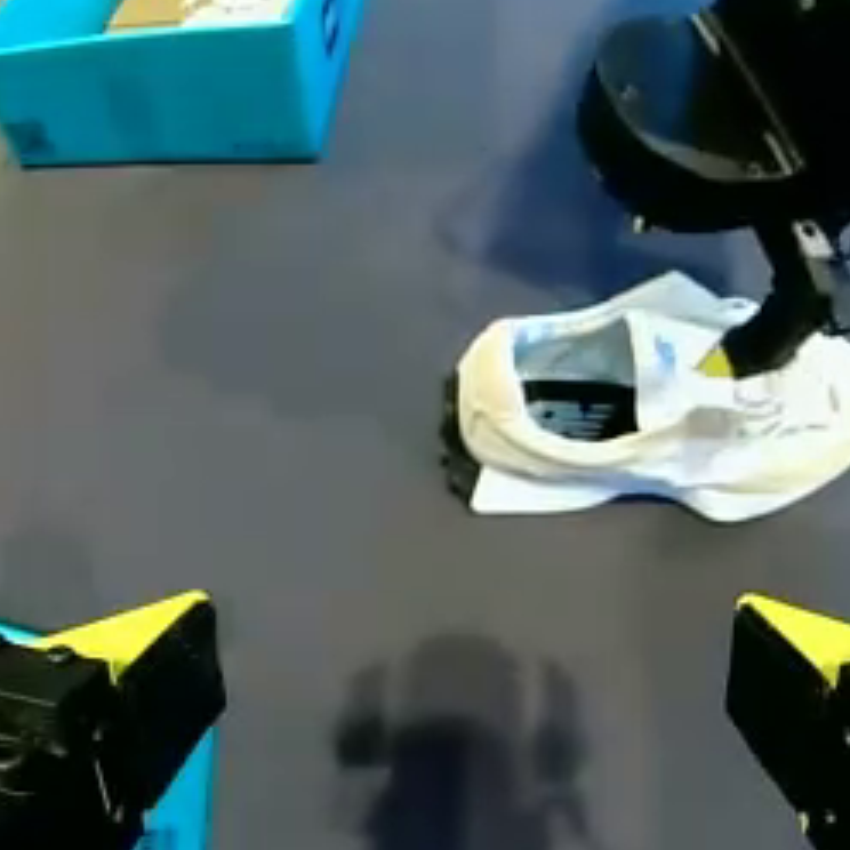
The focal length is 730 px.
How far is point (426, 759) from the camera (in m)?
0.349
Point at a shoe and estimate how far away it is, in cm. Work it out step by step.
Position in the image: (598, 402)
Edge pixels: (672, 497), (678, 274)
Apparent size = √((678 − 672)² + (497 − 274)²) = 223 px
Physical size ≈ 12.5 cm
Distance from the camera = focal length × physical size / apparent size = 730 × 12.5 / 223 = 40.9 cm
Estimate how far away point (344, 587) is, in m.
0.400
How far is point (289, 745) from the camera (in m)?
0.348
